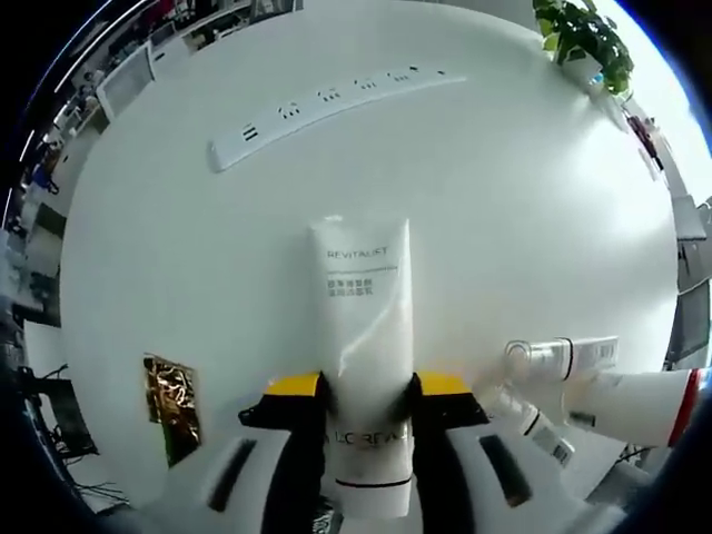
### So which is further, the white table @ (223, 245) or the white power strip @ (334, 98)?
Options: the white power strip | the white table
the white power strip

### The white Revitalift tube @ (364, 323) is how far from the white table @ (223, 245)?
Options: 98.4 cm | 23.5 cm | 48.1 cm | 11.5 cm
11.5 cm

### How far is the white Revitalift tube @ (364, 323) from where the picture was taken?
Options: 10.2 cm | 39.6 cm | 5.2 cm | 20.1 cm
10.2 cm

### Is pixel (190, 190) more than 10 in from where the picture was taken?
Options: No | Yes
No

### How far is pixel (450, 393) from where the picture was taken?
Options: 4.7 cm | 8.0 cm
8.0 cm

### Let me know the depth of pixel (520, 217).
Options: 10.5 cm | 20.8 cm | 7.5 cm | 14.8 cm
14.8 cm

